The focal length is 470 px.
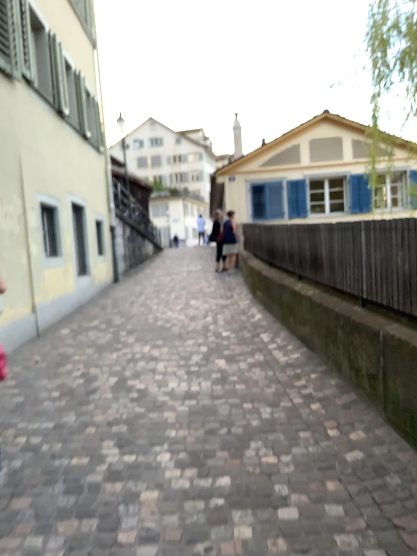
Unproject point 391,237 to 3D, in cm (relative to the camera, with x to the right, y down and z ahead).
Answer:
(119, -23, 306)

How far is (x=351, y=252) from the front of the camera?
3.74 meters

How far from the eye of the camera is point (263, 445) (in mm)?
2879

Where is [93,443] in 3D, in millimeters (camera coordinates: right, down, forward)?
(-719, 1078, 2965)

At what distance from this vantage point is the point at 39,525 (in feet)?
7.17

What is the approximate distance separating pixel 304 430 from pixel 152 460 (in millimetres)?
1006

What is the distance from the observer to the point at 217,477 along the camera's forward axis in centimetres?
253

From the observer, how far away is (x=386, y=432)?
2.91m

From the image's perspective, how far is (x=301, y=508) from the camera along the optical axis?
2.27 metres

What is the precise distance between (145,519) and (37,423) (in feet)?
4.51

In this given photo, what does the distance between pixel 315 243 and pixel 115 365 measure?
90.5 inches

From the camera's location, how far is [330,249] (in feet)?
14.0

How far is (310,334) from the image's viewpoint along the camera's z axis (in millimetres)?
4758

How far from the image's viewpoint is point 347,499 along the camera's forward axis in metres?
2.32

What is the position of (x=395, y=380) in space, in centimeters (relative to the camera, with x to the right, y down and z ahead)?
(118, 68, 295)

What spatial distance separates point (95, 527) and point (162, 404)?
1.39 m

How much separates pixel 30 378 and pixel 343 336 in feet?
8.90

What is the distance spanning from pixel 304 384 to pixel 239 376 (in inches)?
23.0
